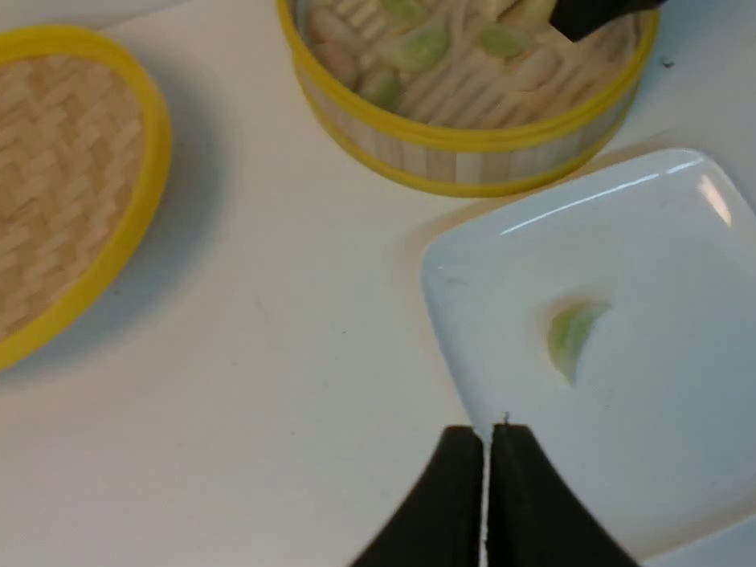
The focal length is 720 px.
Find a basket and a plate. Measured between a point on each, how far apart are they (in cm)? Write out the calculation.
Basket: at (450, 161), depth ≈ 47.0 cm
Plate: at (711, 414), depth ≈ 46.0 cm
Gap across the image ≈ 23.2 cm
Depth gap = 47.0 − 46.0 = 1.0 cm
Total distance = √(gap across the image² + depth gap²) = √(23.2² + 1.0²) = 23.2 cm
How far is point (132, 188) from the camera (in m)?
0.426
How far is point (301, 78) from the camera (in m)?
0.496
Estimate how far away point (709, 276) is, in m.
0.495
